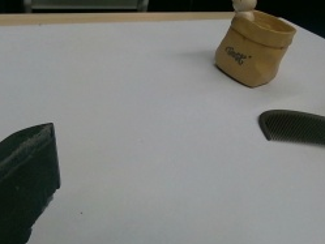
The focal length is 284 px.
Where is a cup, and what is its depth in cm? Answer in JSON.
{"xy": [252, 50], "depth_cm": 33.9}
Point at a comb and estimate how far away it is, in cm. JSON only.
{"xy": [299, 127], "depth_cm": 31.4}
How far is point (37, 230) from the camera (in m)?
0.164
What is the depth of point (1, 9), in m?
1.268
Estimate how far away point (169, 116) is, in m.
0.281
